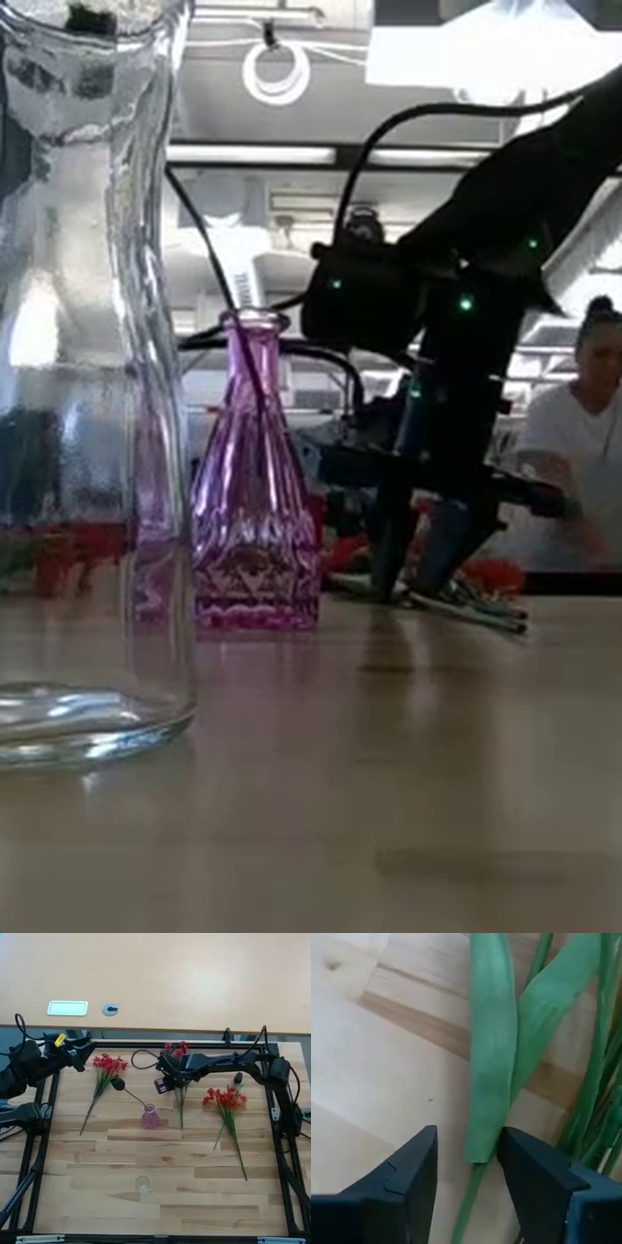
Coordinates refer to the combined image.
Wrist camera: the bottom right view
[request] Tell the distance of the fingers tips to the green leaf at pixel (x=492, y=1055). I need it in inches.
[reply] It measures 1.4 inches.
